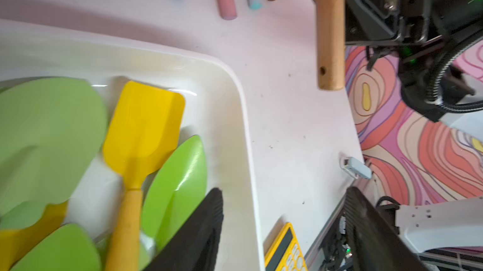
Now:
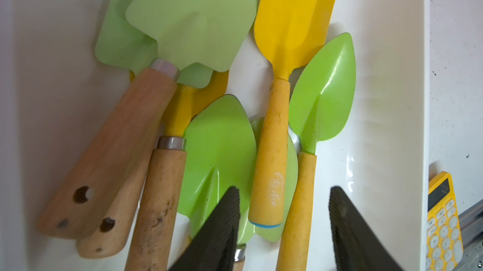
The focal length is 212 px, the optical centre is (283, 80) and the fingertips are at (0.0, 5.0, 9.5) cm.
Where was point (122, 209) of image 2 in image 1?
out of view
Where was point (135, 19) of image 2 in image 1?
out of view
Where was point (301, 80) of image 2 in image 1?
[154, 184]
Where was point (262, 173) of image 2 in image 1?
out of view
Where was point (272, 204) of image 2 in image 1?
out of view
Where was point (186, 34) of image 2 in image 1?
[15, 172]
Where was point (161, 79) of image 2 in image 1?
out of view
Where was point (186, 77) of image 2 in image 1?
[10, 221]
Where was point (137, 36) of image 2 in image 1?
out of view
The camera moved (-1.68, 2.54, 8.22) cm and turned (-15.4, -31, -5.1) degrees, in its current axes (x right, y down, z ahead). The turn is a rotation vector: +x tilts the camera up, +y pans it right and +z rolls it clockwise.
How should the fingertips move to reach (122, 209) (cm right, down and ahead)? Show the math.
In image 1: out of view, so can't triangulate
Depth: about 12.0 cm
Right of the camera: about -9.2 cm
Down from the camera: about 6.9 cm
From the fingertips = (right, down, depth) - fingertips = (-9.2, 6.9, 12.0) - (0.0, 5.0, 9.5) = (-9.2, 1.9, 2.5) cm
Between the fingers? no
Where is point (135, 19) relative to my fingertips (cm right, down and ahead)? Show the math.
In image 1: out of view, so can't triangulate
Depth: about 13.1 cm
Right of the camera: about -9.2 cm
Down from the camera: about -3.6 cm
From the fingertips = (right, down, depth) - fingertips = (-9.2, -3.6, 13.1) - (0.0, 5.0, 9.5) = (-9.2, -8.6, 3.6) cm
Between the fingers? no
